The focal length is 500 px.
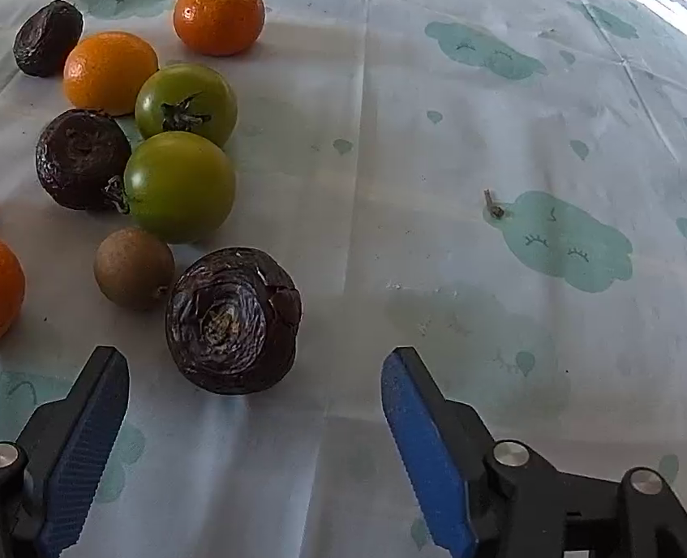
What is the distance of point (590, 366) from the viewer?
0.16m

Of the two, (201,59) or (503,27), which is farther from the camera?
(503,27)

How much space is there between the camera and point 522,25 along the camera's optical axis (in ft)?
0.89

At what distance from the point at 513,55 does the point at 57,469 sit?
0.28 m

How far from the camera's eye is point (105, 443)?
0.307ft

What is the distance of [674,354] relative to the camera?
168 mm

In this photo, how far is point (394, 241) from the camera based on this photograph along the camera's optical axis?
0.561ft

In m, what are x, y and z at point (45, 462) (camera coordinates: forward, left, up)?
(0.068, 0.047, -0.032)

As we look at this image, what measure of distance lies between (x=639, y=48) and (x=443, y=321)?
0.30 m

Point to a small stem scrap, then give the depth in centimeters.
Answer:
(493, 206), 18.7 centimeters

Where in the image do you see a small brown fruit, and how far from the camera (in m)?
[134, 267], 0.127 m

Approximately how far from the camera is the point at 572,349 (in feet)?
0.53

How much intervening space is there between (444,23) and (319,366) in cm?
21.1

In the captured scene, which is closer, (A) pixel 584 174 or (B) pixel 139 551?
(B) pixel 139 551

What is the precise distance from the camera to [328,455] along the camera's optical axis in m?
0.13

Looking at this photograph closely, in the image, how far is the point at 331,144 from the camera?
18.9 centimetres

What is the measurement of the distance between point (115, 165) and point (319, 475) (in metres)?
0.12

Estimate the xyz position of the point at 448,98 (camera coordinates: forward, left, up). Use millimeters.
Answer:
(217, -51, 81)

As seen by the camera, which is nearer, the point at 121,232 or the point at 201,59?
the point at 121,232
